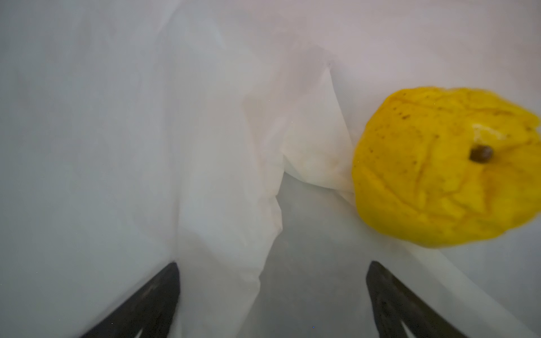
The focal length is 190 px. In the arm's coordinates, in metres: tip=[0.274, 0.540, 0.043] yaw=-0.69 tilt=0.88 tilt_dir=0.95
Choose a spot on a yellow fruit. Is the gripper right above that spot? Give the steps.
Yellow fruit: at (446, 173)
Spot straight below the gripper: (273, 269)
Error right in the picture: about 0.069 m
Error up in the picture: about 0.034 m
Picture right, in the arm's axes = (cos(yaw), sin(yaw)) = (cos(-0.69), sin(-0.69)) = (0.771, -0.637)
Picture up, in the arm's axes = (-sin(yaw), cos(yaw)) = (0.637, 0.771)
Move = error right * picture right + error up * picture up = 0.069 * (0.771, -0.637) + 0.034 * (0.637, 0.771) = (0.075, -0.018) m
New position = tip + move = (0.274, 0.540) + (0.075, -0.018) = (0.349, 0.522) m
Distance to move = sqrt(0.075^2 + (-0.018)^2) = 0.077 m
Lined up (within 0.02 m)? 0.077 >= 0.02, so no
